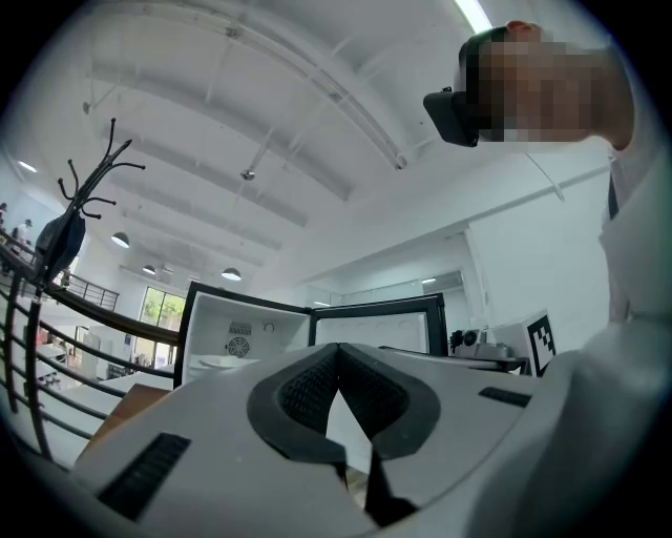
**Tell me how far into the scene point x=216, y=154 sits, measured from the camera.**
2325 mm

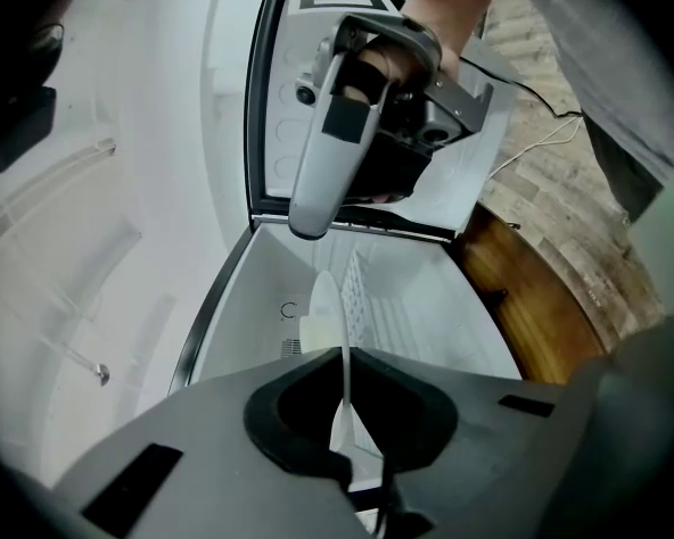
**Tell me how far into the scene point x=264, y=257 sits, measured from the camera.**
341 mm

